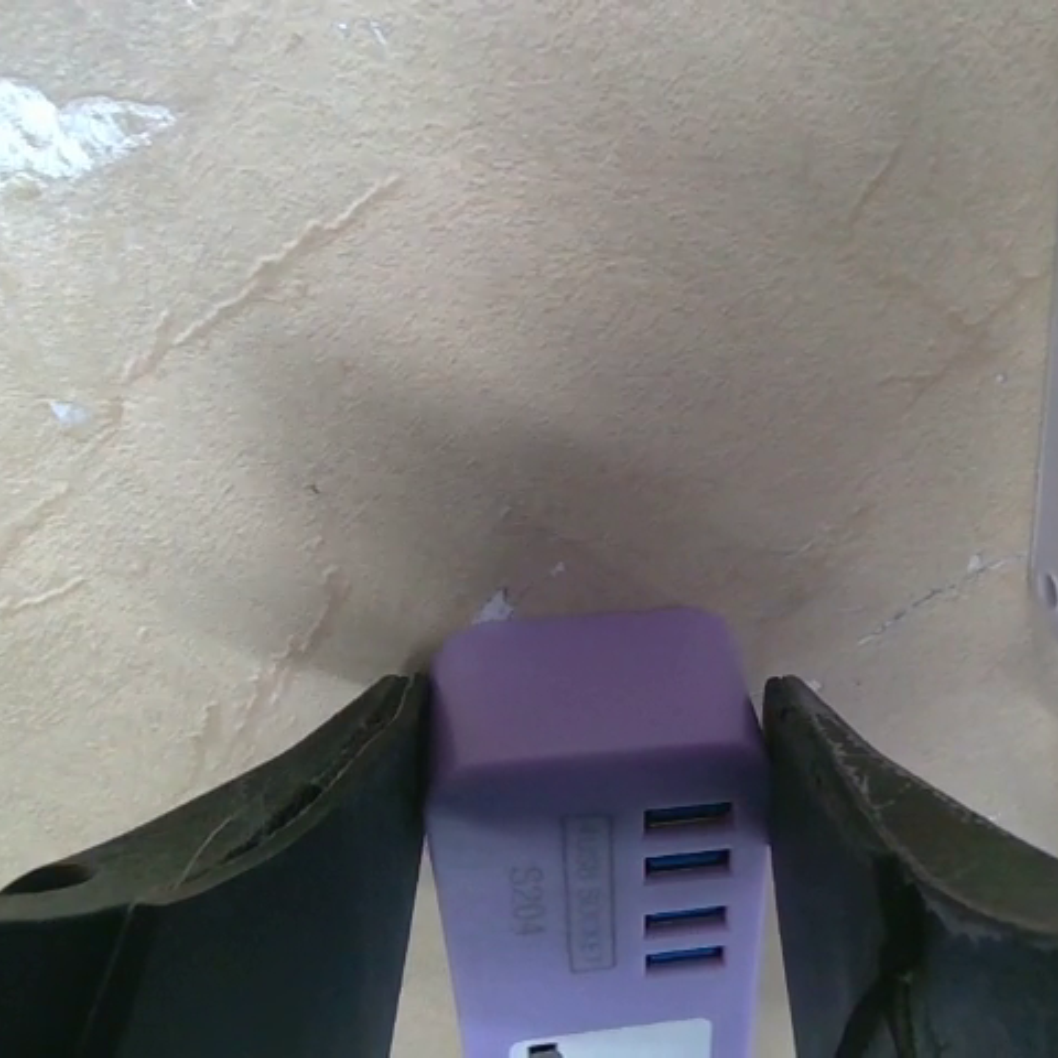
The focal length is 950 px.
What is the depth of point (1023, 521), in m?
0.153
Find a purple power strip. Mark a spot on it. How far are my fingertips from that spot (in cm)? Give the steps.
Where the fingertips would meet: pixel (601, 698), depth ≈ 14.8 cm
Purple power strip: pixel (600, 754), depth ≈ 12.2 cm
Ahead = object depth - fingertip depth = 12.2 - 14.8 = -2.6 cm
Right of the fingertips ≈ 0.1 cm
Down from the fingertips ≈ 0.3 cm
Straight-line distance = √(ahead² + right² + down²) = √((-2.6)² + 0.1² + 0.3²) = 2.6 cm
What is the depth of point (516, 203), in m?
0.119
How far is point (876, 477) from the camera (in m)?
0.145
